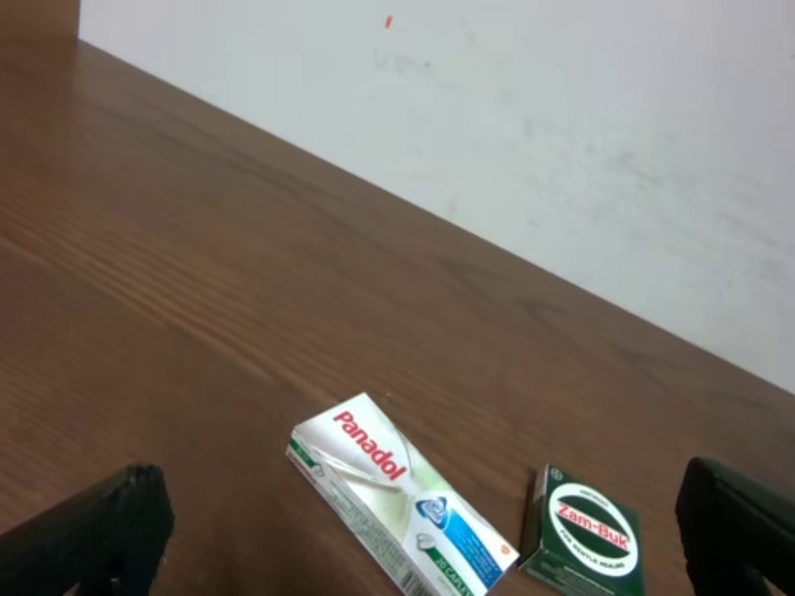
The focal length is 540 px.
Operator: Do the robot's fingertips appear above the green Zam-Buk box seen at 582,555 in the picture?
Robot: Yes.
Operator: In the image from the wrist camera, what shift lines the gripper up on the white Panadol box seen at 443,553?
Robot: Correction is 1.5 cm to the right and 14.0 cm down.
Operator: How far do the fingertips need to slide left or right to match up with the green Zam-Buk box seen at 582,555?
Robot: Roughly 9.0 cm to the right.
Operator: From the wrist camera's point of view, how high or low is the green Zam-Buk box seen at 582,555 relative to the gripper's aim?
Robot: 17.2 cm down in the wrist view.
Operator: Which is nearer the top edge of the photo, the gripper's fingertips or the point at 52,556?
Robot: The gripper's fingertips are nearer the top of the photo than the point at 52,556.
